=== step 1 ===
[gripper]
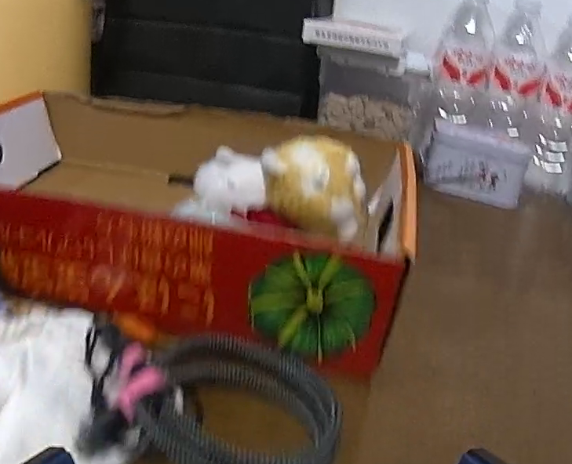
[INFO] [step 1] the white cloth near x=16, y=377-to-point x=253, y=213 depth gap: 17.4 cm
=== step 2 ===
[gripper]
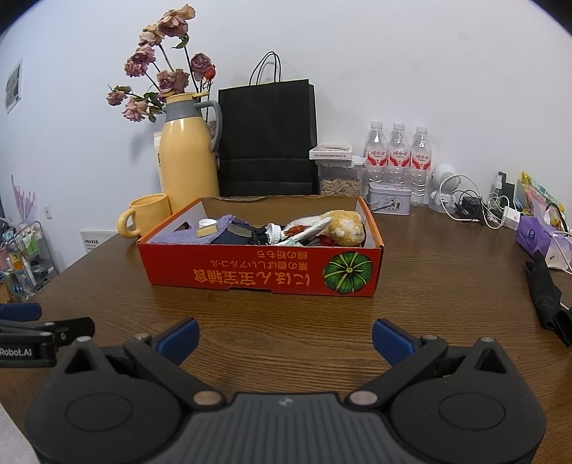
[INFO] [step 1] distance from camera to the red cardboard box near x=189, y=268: 27.3 cm
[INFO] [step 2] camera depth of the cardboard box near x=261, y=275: 32.5 cm
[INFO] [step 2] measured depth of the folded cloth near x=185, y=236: 39.0 cm
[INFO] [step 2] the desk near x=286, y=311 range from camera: 31.0 cm
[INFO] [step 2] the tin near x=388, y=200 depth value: 59.9 cm
